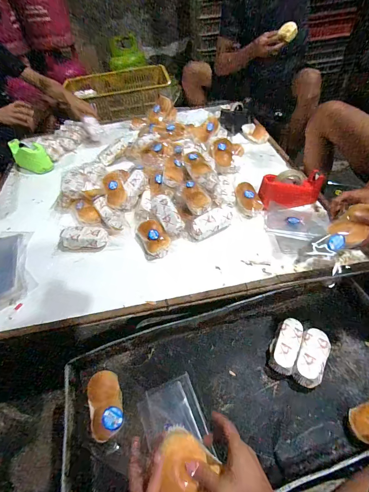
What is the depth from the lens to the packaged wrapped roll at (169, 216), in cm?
82.8
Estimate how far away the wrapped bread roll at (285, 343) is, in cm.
68.3
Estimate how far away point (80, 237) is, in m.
0.803
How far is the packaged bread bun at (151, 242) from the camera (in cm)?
80.5
